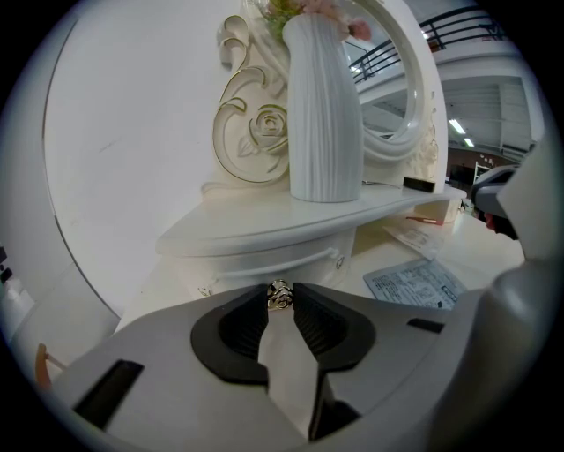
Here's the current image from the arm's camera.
Estimate the distance between the camera and the ribbed white vase at (324, 114). In mm, please. roughly 99 mm
Tell me the distance between the camera and point (284, 131). In mm, please. roughly 159 mm
Which is at a greater distance from the camera, the small gold knob at (279, 299) or point (199, 208)? point (199, 208)
